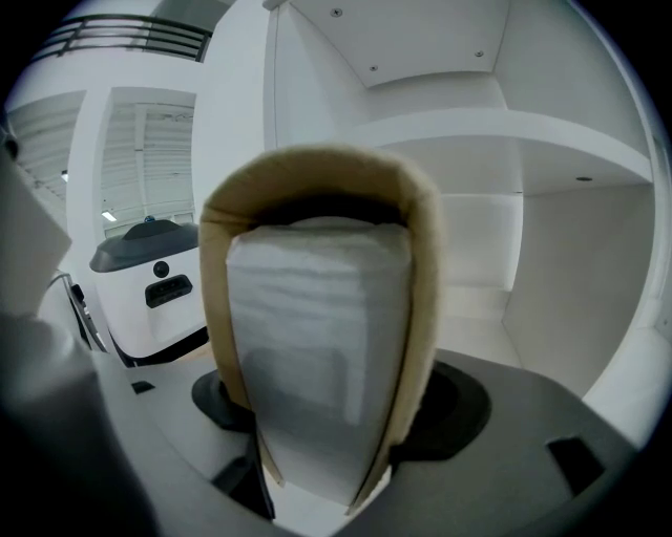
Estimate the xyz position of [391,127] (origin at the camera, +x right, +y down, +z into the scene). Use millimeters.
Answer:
(28, -70, 63)

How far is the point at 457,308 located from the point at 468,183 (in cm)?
23.4

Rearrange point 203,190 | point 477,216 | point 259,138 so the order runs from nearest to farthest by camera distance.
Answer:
point 477,216
point 259,138
point 203,190

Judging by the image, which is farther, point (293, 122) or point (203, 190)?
point (203, 190)

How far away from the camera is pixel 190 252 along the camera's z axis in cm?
45.6

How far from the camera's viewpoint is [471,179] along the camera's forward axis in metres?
0.198

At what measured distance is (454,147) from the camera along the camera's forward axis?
0.195m

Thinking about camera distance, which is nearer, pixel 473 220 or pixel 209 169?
pixel 473 220

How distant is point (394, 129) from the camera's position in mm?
62

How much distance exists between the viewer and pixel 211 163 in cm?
66.4

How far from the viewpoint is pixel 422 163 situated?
0.759 ft

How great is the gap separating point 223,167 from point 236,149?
0.153 meters

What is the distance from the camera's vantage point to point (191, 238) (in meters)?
0.467

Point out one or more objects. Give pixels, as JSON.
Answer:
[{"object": "book", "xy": [324, 345]}]

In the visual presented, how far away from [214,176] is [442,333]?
112.1cm

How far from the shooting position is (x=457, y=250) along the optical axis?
0.806ft

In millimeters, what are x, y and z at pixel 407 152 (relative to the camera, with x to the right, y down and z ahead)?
(131, -205, 237)

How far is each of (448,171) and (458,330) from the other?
27.8 centimetres
